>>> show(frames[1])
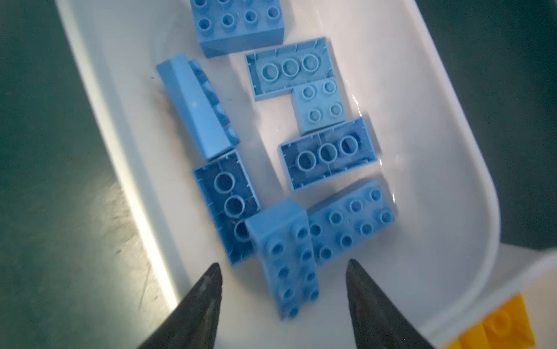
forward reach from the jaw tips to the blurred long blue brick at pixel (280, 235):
16 millimeters
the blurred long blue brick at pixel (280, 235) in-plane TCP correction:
2 millimeters to the right, 6 millimeters up
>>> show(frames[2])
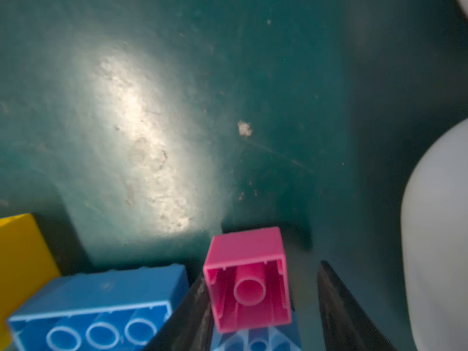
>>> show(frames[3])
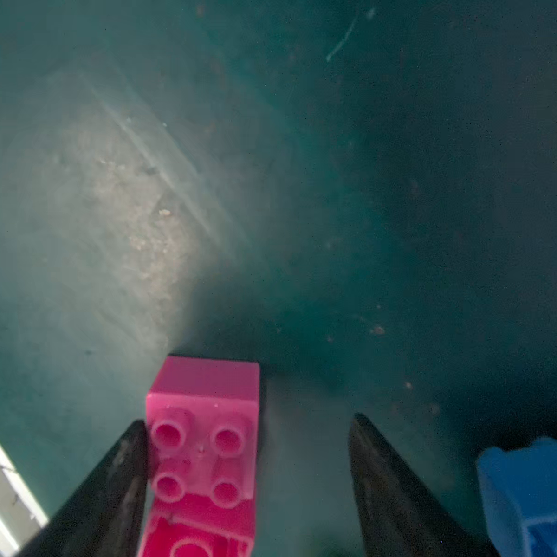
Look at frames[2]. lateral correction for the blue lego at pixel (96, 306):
67 millimeters to the left
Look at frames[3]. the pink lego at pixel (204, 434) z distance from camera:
86 millimeters
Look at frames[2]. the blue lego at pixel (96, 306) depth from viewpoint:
80 millimeters
